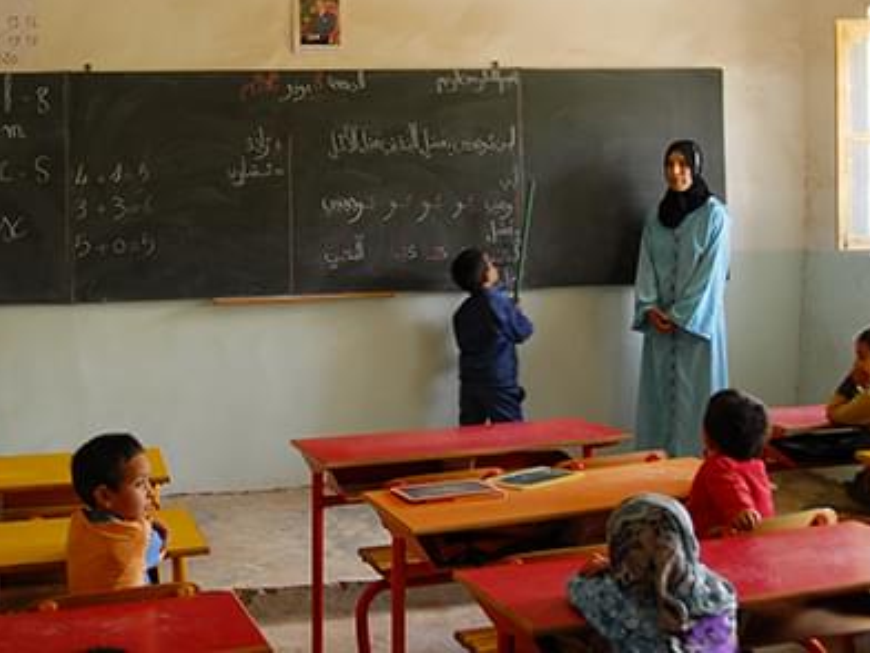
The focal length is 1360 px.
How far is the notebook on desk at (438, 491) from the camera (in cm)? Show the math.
Endpoints: (393, 495), (495, 486)
Physical size ~ 24.9 cm
Size in pixels = sqrt((495 - 393)**2 + (495 - 486)**2) = 102 px
Depth = focal length * physical size / size in pixels = 1360 * 24.9 / 102 = 332.0 cm
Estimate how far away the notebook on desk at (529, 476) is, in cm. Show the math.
Endpoints: (494, 484), (573, 469)
Physical size ~ 20.5 cm
Size in pixels = sqrt((573 - 494)**2 + (484 - 469)**2) = 80 px
Depth = focal length * physical size / size in pixels = 1360 * 20.5 / 80 = 348.5 cm
